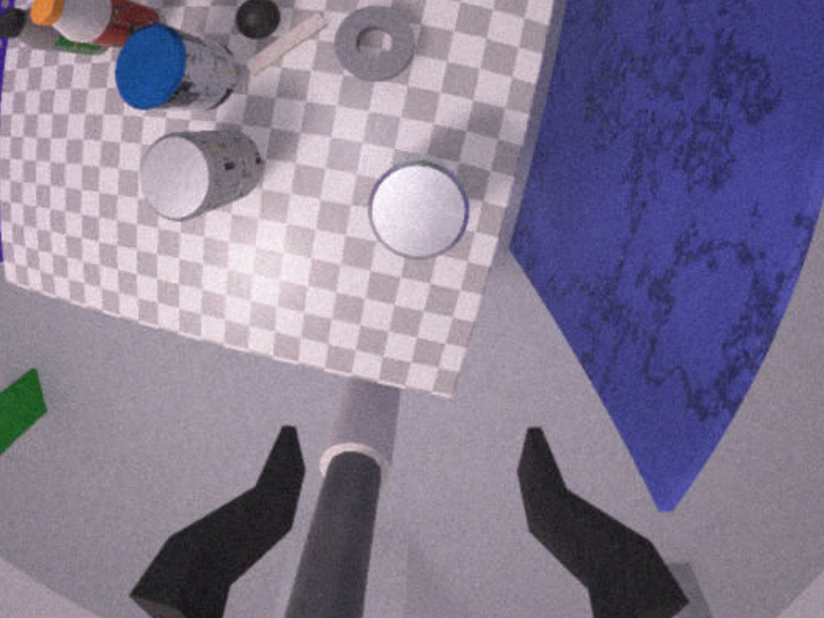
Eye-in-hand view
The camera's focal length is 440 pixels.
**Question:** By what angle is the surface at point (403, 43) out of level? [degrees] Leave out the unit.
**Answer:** 1

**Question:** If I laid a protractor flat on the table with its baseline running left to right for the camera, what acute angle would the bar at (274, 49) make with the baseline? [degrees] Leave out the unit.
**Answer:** 30

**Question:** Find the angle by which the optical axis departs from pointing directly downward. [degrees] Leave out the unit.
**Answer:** 22

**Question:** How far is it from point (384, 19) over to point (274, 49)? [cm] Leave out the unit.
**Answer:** 10.9

